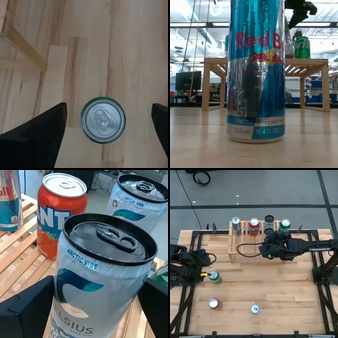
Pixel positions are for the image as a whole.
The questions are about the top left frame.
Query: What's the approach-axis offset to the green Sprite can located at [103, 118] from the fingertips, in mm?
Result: Approx. 73 millimeters.
